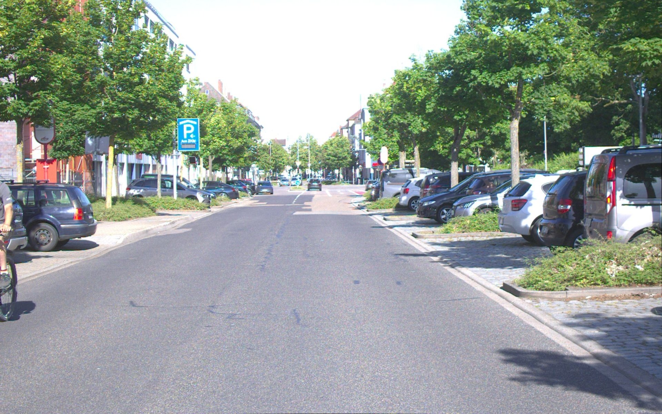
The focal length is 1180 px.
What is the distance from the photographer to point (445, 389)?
8.30m

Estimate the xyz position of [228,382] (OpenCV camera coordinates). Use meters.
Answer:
(-0.73, 1.30, 8.61)

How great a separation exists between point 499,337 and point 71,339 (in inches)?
158

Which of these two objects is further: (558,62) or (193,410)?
(558,62)

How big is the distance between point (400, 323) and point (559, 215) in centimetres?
881

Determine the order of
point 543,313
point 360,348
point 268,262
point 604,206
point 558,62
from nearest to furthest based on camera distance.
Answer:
point 360,348 < point 543,313 < point 604,206 < point 268,262 < point 558,62

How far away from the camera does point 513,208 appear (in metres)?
25.1

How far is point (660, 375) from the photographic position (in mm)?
8779

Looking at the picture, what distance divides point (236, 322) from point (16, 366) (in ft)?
10.2

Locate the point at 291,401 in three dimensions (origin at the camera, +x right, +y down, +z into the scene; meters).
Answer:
(-0.24, 1.30, 7.78)

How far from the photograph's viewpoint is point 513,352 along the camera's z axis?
397 inches

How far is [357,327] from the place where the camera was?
37.9 feet

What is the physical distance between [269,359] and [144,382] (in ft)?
4.31

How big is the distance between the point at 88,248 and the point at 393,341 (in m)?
16.3

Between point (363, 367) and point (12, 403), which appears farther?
point (363, 367)

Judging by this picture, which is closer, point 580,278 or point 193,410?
point 193,410

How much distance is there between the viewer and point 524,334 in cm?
1118

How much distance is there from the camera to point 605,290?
1405 centimetres

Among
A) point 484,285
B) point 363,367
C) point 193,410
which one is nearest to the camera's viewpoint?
point 193,410

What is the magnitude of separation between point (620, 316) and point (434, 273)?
233 inches

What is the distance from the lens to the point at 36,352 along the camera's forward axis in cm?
1030

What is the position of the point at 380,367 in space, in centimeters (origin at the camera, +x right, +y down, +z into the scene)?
(40, 128, 926)

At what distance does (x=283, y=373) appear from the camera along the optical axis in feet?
29.3
